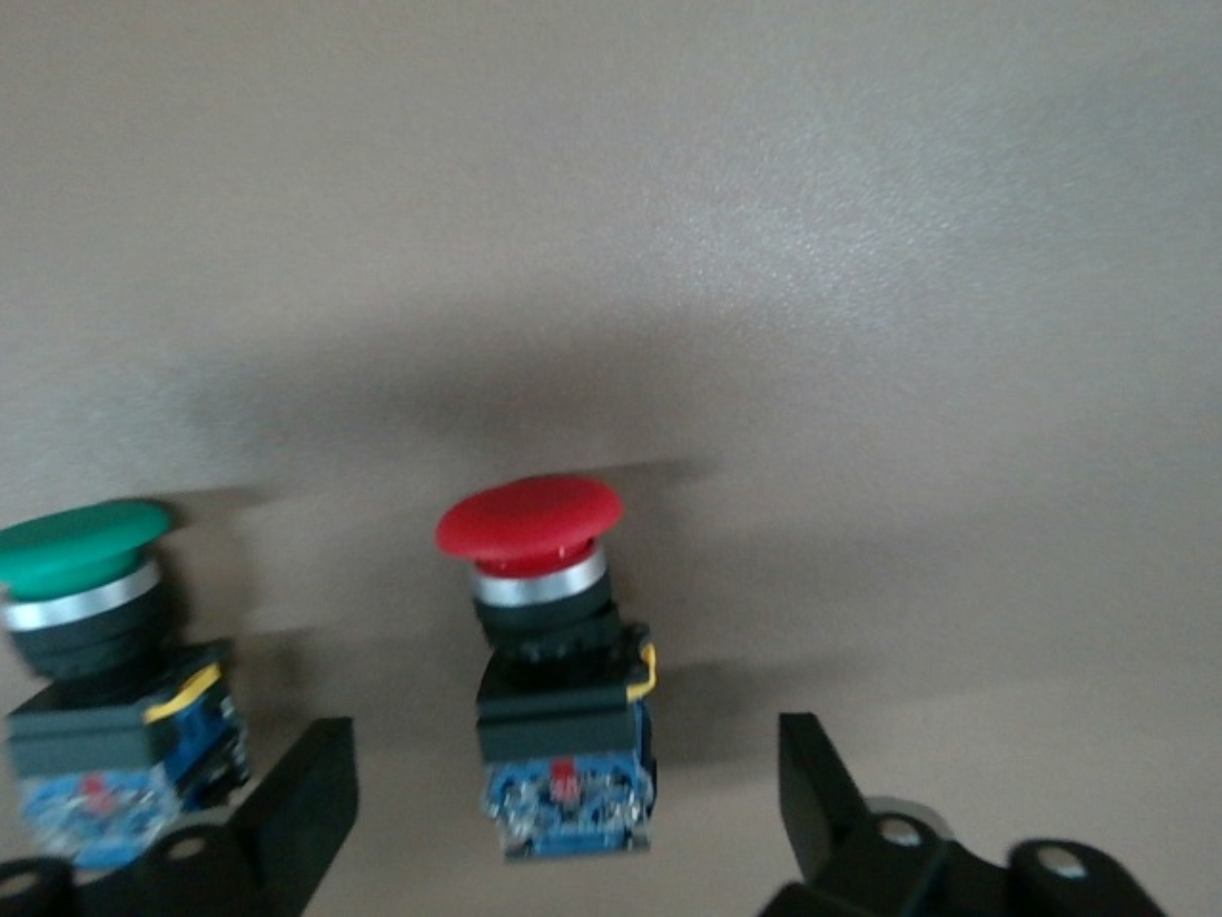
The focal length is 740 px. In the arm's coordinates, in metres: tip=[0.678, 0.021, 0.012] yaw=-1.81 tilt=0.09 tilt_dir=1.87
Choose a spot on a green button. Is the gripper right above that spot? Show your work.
Green button: at (96, 652)
Going straight down, the gripper lands at: (567, 730)
Error right in the picture ≈ -0.101 m
Error up in the picture ≈ 0.021 m
Picture right, in the arm's axes = (cos(yaw), sin(yaw)) = (cos(-1.81), sin(-1.81)) = (-0.237, -0.972)
Picture up, in the arm's axes = (-sin(yaw), cos(yaw)) = (0.972, -0.237)
Move = error right · picture right + error up · picture up = -0.101 · (-0.237, -0.972) + 0.021 · (0.972, -0.237) = (0.044, 0.093) m
Target = tip + move = (0.678, 0.021) + (0.044, 0.093) = (0.722, 0.114) m
Distance to move = √(0.044² + 0.093²) = 0.103 m
Lined up (within 0.02 m)? 0.103 ≥ 0.02, so no
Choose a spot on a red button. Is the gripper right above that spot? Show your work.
Red button: at (550, 660)
Going straight down, the gripper lands at: (567, 730)
Error right in the picture ≈ -0.003 m
Error up in the picture ≈ 0.020 m
Picture right, in the arm's axes = (cos(yaw), sin(yaw)) = (cos(-1.81), sin(-1.81)) = (-0.237, -0.972)
Picture up, in the arm's axes = (-sin(yaw), cos(yaw)) = (0.972, -0.237)
Move = error right · picture right + error up · picture up = -0.003 · (-0.237, -0.972) + 0.020 · (0.972, -0.237) = (0.020, -0.002) m
Target = tip + move = (0.678, 0.021) + (0.020, -0.002) = (0.698, 0.019) m
Distance to move = √(0.020² + (-0.002)²) = 0.02010 m
Lined up (within 0.02 m)? 0.02010 ≥ 0.02, so no
